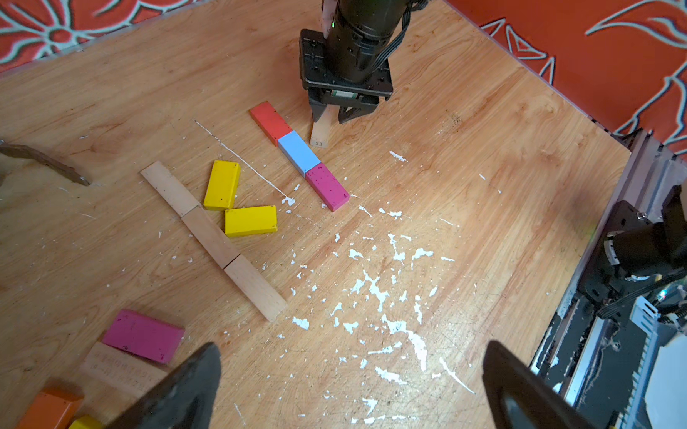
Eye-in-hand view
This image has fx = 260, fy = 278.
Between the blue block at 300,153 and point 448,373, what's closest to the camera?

point 448,373

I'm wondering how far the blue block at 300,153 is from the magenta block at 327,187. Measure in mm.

60

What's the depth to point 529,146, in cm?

44.4

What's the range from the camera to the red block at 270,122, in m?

0.364

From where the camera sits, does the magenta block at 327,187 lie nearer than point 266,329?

no

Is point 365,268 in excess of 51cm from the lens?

no

